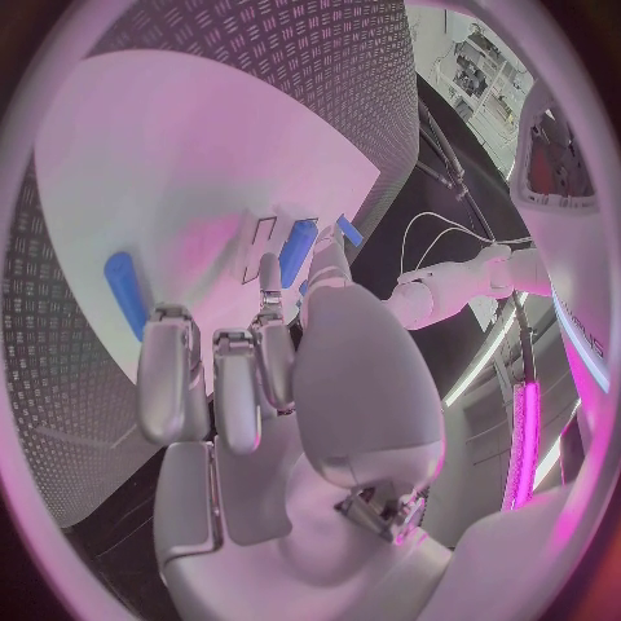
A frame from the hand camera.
**What distance separates the surface at (274, 250) from the camera? Roughly is fine. Answer in a sentence.**
Along the camera's viewing axis, the surface at (274, 250) is 15 centimetres out.

**How much further from the lens than the surface at (409, 295) is the surface at (441, 175)? Roughly is fine. Answer in a sentence.**
Relative to the camera, the surface at (441, 175) is deeper than the surface at (409, 295) by 13 centimetres.

**How far away does the surface at (281, 175) sit from the point where this was shot? Roughly is fine. Answer in a sentence.**
From the lens, the surface at (281, 175) is about 11 centimetres away.

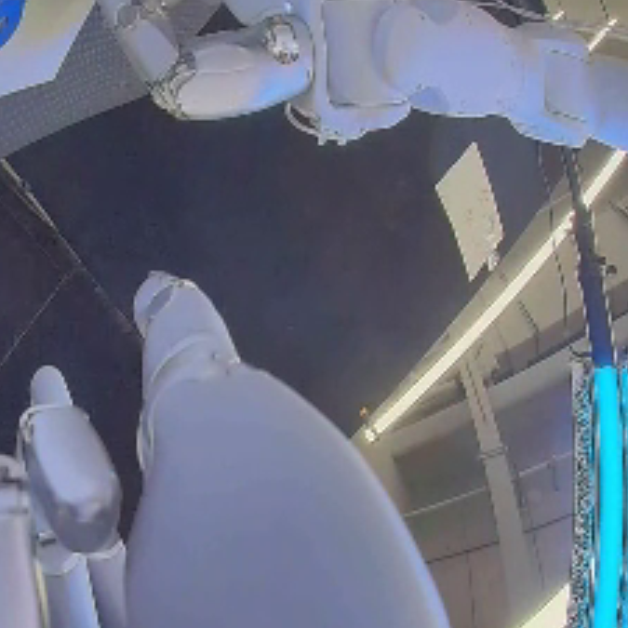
**What distance separates the surface at (294, 336) from the camera? Roughly is fine. Answer in a sentence.**
Along the camera's viewing axis, the surface at (294, 336) is 112 centimetres out.

**How far away does the surface at (15, 73) sit from the point where this was shot? Roughly is fine. Answer in a sentence.**
From the lens, the surface at (15, 73) is about 22 centimetres away.

